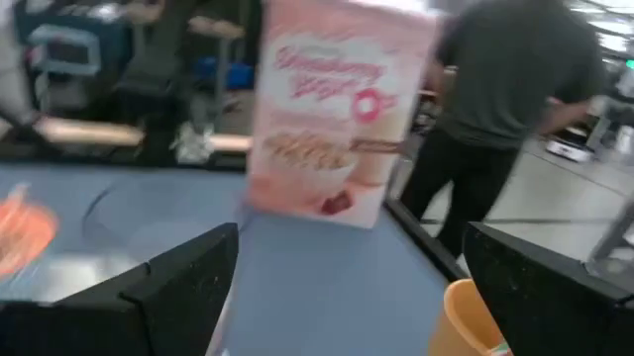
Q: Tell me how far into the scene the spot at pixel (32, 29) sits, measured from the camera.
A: 74.1in
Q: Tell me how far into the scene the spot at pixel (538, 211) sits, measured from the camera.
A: 109.1in
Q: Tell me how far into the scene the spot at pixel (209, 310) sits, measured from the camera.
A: 3.4in
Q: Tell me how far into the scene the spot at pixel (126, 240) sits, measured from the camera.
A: 13.9in
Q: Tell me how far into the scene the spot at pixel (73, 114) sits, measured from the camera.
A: 88.8in
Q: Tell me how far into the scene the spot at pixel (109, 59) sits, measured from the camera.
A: 82.3in
